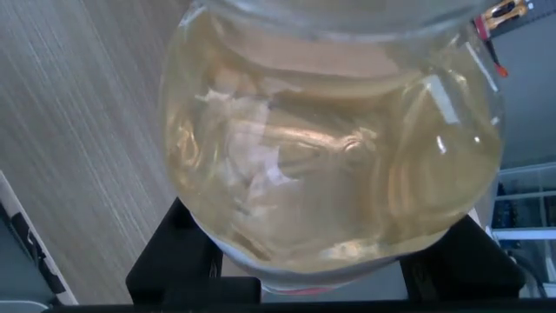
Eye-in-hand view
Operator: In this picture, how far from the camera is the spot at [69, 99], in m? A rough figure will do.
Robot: 0.30 metres, roughly.
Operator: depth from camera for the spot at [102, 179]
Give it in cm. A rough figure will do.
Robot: It's about 31 centimetres away.
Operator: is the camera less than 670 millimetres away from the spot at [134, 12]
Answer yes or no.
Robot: yes
